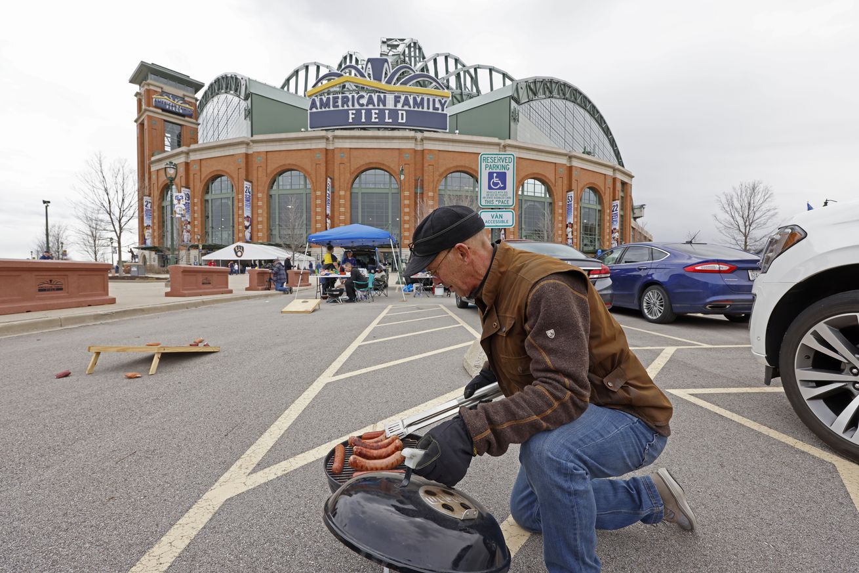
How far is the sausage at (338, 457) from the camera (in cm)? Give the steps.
Edges: (339, 443), (337, 474)
Actual size ≈ 13.3 cm
Size in the image = √((339 − 337)² + (474 − 443)²) = 31 px
Focal length ≈ 410 px
Distance from the camera = focal length × actual size / size in the image = 410 × 13.3 / 31 = 175.9 cm
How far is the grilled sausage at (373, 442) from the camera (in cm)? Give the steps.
Edges: (348, 441), (398, 439)
Actual size ≈ 19.2 cm
Size in the image = √((398 − 348)² + (441 − 439)²) = 50 px
Distance from the camera = focal length × actual size / size in the image = 410 × 19.2 / 50 = 157.4 cm
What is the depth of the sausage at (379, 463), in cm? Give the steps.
Edges: (348, 464), (404, 460)
Actual size ≈ 20.1 cm
Size in the image = √((404 − 348)² + (464 − 460)²) = 56 px
Distance from the camera = focal length × actual size / size in the image = 410 × 20.1 / 56 = 147.2 cm
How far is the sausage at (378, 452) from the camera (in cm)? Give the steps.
Edges: (353, 454), (402, 445)
Actual size ≈ 18.8 cm
Size in the image = √((402 − 353)² + (454 − 445)²) = 50 px
Distance from the camera = focal length × actual size / size in the image = 410 × 18.8 / 50 = 154.2 cm
